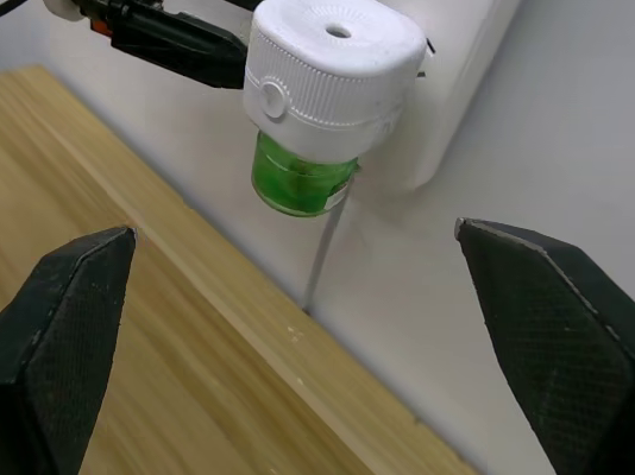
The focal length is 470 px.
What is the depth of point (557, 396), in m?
0.07
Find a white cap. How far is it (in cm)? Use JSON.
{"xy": [334, 56], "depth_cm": 14.7}
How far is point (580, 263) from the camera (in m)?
0.07
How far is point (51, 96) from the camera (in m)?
0.57
